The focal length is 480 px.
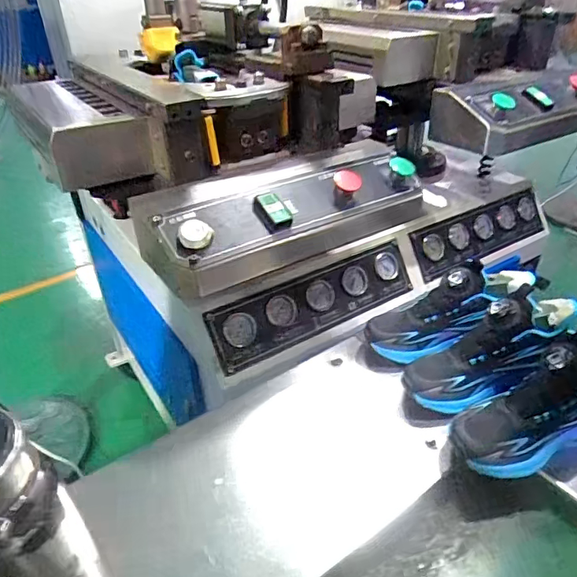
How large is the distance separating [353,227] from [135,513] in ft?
1.451

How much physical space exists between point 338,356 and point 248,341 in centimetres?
16.8

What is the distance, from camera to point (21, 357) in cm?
173.9

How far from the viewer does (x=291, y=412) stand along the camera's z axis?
62.4 centimetres

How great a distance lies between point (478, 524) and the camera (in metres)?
0.502

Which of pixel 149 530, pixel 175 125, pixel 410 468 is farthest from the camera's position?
pixel 175 125

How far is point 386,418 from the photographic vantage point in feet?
2.022

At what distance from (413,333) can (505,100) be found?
1.405ft

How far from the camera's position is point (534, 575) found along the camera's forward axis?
1.506ft

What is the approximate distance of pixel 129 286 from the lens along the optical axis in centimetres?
119.3

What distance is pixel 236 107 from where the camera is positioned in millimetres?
682

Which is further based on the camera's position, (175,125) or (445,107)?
(445,107)

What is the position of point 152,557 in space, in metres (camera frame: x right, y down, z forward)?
(-0.130, 0.257, 0.463)

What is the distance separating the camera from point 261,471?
0.548 m

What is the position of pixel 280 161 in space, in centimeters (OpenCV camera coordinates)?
(-1.2, -20.2, 76.1)

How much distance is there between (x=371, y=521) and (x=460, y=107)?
69.9 centimetres

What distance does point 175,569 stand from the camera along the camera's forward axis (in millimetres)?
459

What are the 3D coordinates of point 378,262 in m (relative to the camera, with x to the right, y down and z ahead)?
(0.170, -0.049, 0.901)

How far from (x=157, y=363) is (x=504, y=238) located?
34.15 inches

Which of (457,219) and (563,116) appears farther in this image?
(457,219)

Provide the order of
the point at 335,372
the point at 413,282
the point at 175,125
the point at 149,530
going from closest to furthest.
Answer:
the point at 149,530 < the point at 175,125 < the point at 335,372 < the point at 413,282

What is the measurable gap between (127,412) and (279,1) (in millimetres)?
1253

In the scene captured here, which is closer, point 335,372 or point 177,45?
point 335,372
